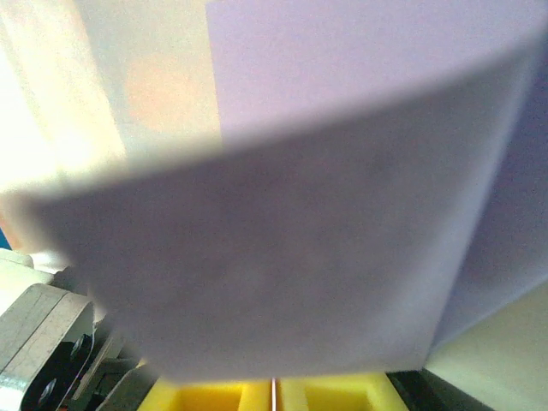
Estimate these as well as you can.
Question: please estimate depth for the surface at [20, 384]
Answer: Depth: 112 millimetres.

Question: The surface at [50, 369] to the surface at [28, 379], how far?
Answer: Roughly 9 millimetres.

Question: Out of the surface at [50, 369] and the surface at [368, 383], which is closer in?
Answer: The surface at [368, 383] is closest.

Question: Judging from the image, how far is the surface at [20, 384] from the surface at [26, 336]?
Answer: Around 15 millimetres.

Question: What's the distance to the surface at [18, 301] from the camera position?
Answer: Close to 125 millimetres.

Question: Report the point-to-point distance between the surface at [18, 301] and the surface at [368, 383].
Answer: About 130 millimetres, straight-line.

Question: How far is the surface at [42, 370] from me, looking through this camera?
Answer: The surface at [42, 370] sits about 116 millimetres away.

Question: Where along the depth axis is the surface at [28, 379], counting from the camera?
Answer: About 112 millimetres.

